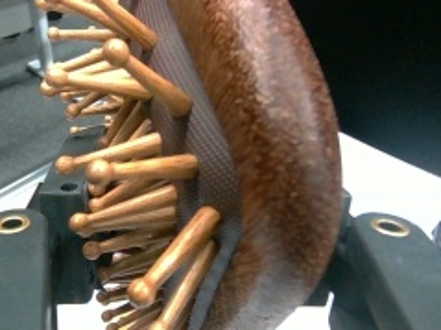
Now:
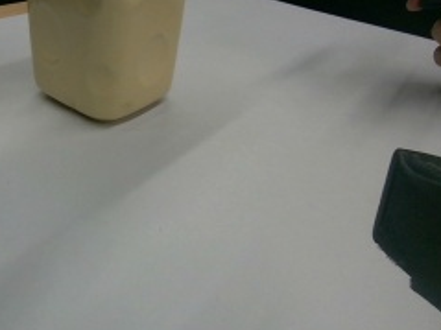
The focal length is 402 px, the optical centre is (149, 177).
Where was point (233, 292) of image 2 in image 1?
out of view
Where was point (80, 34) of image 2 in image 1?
out of view
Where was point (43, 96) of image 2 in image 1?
out of view
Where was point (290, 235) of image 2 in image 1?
out of view
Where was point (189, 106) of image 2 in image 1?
out of view
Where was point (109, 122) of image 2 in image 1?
out of view
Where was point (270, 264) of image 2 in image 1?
out of view
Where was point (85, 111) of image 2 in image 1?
out of view
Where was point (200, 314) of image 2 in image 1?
out of view
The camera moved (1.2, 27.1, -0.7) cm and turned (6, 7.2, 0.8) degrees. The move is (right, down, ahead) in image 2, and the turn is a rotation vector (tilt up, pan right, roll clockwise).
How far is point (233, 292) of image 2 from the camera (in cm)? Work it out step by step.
Match in image 1: out of view, so can't triangulate
Depth ≈ 17.5 cm
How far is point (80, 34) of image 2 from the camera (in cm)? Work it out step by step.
Match in image 1: out of view, so can't triangulate
Depth ≈ 23.4 cm
